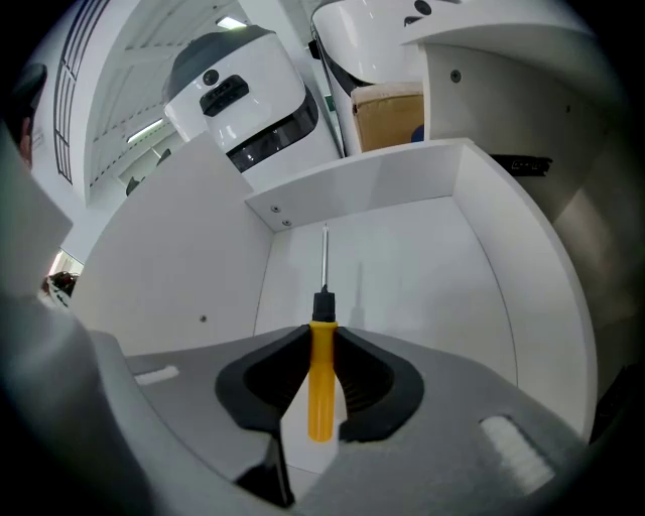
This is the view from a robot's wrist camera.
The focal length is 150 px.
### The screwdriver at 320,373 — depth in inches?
3.7 inches

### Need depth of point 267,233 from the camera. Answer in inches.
9.3 inches

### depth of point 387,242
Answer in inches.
7.0 inches

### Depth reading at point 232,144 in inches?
16.5 inches

